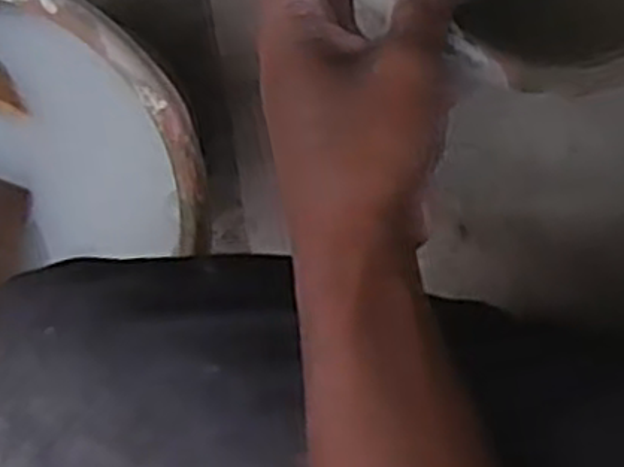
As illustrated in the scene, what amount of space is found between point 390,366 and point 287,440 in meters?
0.06

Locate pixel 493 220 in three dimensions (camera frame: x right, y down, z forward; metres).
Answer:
(0.114, -0.008, 0.634)

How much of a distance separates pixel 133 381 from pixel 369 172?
0.11 m

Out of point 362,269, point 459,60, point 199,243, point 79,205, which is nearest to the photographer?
point 362,269

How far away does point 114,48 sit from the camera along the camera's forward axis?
50.1 cm

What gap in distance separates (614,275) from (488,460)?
0.34 meters

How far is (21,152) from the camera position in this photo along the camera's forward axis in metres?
0.60

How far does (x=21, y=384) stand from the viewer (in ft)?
1.20

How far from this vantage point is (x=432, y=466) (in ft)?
1.06

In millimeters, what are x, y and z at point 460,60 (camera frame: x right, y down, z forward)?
(57, -66, 383)

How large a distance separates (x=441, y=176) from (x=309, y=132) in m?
0.29

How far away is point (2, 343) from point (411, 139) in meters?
0.16

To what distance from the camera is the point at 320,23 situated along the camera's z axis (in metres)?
0.36

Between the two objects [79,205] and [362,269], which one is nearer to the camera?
[362,269]

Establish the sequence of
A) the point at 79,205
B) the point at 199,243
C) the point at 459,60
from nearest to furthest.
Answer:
the point at 459,60 < the point at 199,243 < the point at 79,205

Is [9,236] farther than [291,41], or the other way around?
[9,236]

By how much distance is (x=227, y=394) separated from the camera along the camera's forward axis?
363 millimetres

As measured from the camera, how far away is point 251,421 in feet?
1.19

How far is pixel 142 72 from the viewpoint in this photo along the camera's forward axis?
0.50m

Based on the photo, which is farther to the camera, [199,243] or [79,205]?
[79,205]

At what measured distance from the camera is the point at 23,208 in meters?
0.60

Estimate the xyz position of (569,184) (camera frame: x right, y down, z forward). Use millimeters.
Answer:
(161, -30, 628)

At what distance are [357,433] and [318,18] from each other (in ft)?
0.46
